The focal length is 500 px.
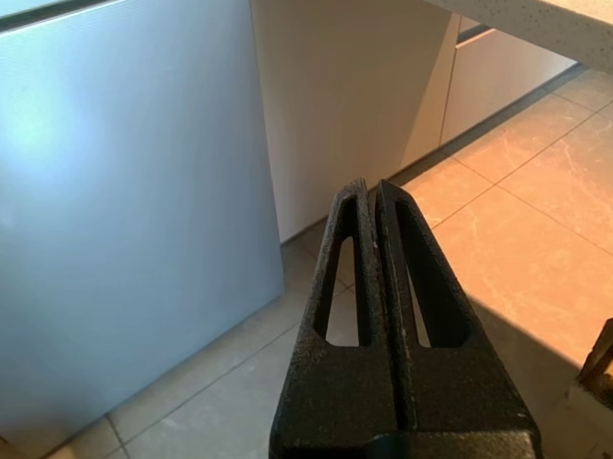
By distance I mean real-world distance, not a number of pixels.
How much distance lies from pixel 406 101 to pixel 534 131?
65.4 cm

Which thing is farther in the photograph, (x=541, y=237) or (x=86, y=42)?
(x=541, y=237)

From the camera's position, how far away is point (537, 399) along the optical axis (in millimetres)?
1030

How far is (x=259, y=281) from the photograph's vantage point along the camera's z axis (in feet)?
3.683

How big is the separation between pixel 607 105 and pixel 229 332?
1.509m

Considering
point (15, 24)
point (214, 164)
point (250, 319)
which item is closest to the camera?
point (15, 24)

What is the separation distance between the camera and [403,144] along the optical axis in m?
1.334

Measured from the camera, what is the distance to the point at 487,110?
4.976ft

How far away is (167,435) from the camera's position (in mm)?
1034

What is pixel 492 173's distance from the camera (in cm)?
150.0

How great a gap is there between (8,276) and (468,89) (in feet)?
3.936

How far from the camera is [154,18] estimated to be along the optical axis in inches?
25.43

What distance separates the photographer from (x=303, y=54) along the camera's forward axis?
3.031ft

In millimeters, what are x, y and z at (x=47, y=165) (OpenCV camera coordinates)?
(-340, -85, 669)

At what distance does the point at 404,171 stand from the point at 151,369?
892mm

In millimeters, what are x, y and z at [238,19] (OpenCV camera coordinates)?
(-100, -307, 722)

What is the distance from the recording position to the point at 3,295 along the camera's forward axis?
0.739 meters

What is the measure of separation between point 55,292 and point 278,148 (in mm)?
478

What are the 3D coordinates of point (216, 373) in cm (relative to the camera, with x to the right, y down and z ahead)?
(-19.6, 31.3, 111.6)

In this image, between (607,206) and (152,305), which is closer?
(152,305)

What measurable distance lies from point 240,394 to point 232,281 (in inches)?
9.64

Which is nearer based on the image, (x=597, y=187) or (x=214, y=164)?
(x=214, y=164)

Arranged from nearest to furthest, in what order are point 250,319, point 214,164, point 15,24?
point 15,24
point 214,164
point 250,319
